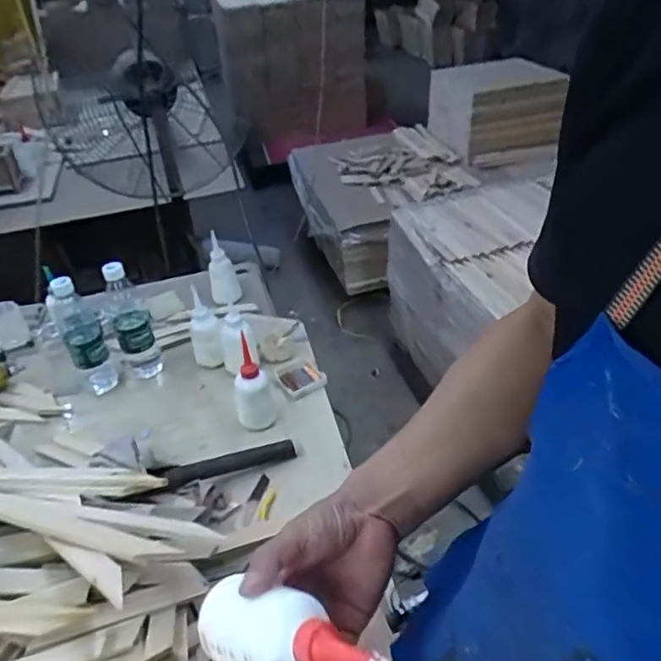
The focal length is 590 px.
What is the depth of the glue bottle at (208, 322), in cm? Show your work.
Endpoints: (193, 286), (200, 366)
Physical span: about 14.9 cm
Span in pixels = sqrt((200 - 193)^2 + (366 - 286)^2) = 80 px
Depth = focal length * physical span / span in pixels = 590 * 14.9 / 80 = 109.9 cm
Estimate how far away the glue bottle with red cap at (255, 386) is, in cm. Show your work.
Endpoints: (241, 330), (266, 429)
Physical span: about 16.7 cm
Span in pixels = sqrt((266 - 241)^2 + (429 - 330)^2) = 102 px
Depth = focal length * physical span / span in pixels = 590 * 16.7 / 102 = 96.6 cm
